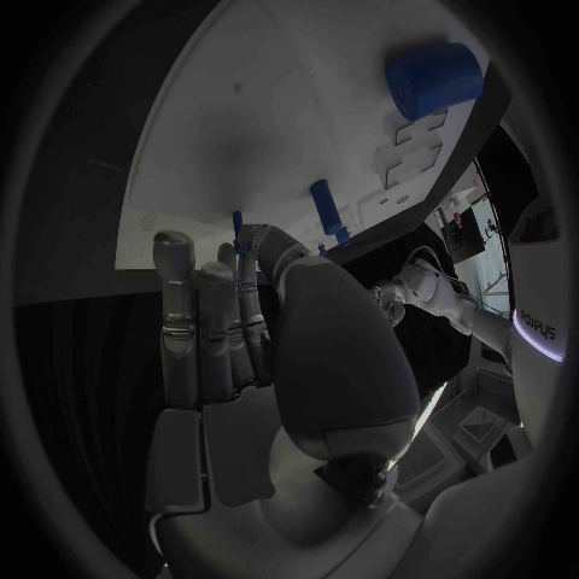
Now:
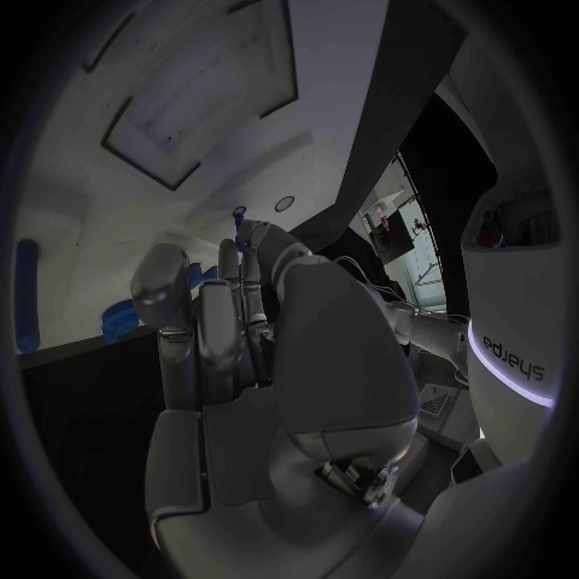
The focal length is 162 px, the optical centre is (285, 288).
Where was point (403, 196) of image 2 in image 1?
[476, 192]
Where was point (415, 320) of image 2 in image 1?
[478, 313]
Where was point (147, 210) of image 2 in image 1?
[354, 191]
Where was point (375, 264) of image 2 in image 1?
[446, 262]
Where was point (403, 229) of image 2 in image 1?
[475, 229]
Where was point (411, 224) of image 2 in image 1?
[484, 225]
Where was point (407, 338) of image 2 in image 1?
[469, 329]
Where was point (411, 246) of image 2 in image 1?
[483, 248]
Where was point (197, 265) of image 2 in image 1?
[346, 229]
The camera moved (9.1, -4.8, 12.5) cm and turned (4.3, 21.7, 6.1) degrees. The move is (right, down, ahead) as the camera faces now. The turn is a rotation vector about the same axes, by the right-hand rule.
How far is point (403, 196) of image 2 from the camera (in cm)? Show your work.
In image 1: (476, 192)
Lens distortion: too large to triangulate
Depth by eye ≈ 206.3 cm
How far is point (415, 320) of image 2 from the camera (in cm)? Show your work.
In image 1: (478, 313)
Lens distortion: too large to triangulate
Depth by eye ≈ 43.3 cm
